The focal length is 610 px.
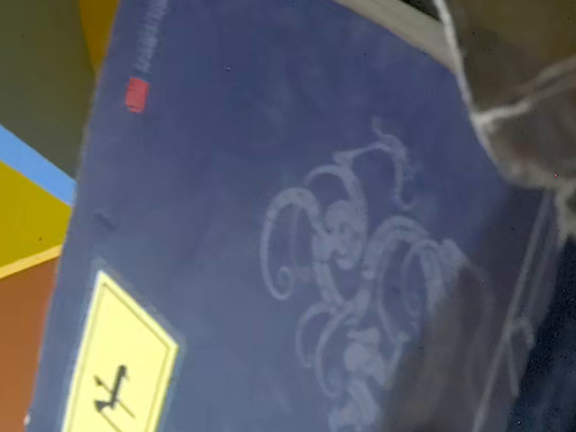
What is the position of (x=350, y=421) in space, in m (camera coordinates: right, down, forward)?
(0.011, 0.029, 0.101)

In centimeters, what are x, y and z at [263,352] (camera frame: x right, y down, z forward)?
(-0.3, 2.2, 12.0)

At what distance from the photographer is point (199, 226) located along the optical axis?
136 mm

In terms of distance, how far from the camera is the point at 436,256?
0.08m

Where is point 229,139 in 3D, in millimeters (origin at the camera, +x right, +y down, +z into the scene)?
(-10, -14, 126)

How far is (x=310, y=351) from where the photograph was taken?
10.9 cm

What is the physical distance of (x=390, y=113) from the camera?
9.0cm

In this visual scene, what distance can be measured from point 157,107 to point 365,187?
6.7cm

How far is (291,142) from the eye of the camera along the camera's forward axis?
0.363ft

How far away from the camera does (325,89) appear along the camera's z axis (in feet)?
0.34

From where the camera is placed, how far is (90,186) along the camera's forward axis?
0.566 ft

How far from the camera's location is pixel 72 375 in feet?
0.61

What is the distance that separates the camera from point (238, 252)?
0.12 meters
